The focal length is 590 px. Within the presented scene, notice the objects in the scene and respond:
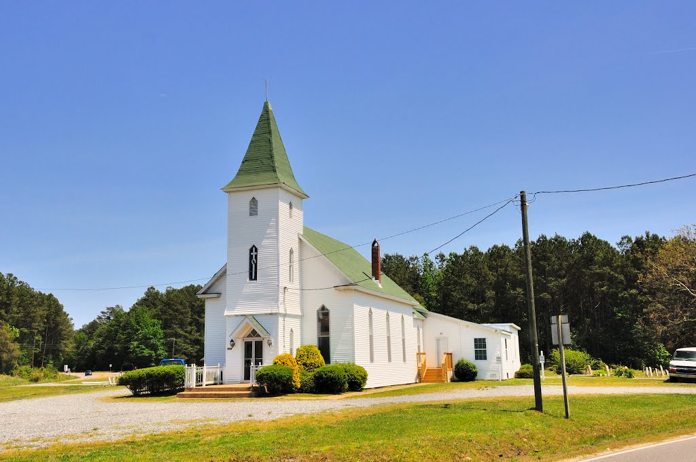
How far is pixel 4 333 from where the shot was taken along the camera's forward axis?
79.9 metres

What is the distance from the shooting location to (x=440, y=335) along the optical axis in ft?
142

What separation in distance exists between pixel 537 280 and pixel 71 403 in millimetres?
51884

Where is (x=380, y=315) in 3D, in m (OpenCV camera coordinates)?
(2.03, 5.32, 36.81)

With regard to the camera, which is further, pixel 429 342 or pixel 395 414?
pixel 429 342

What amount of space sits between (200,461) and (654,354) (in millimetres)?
57902

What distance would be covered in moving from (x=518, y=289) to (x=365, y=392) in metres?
40.3

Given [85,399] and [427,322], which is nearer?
[85,399]

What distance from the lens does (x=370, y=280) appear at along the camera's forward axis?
1510 inches

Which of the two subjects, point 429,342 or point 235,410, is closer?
point 235,410

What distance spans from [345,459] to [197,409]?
1166 cm

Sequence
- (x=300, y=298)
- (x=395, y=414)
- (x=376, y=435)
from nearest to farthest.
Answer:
1. (x=376, y=435)
2. (x=395, y=414)
3. (x=300, y=298)

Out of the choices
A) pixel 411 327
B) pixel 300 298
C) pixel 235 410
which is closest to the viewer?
pixel 235 410

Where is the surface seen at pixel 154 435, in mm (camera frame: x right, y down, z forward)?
(-4759, 5026, 14414)

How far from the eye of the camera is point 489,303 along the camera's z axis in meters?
67.8

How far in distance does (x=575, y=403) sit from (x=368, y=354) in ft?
52.9

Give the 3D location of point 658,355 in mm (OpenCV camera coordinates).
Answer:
(30310, 12157, 57094)

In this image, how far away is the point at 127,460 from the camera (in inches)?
442

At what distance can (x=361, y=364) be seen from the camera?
32906 millimetres

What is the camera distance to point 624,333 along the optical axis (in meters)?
61.3

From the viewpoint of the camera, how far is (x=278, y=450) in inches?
472

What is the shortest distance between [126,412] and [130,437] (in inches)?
300

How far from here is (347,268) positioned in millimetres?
36781
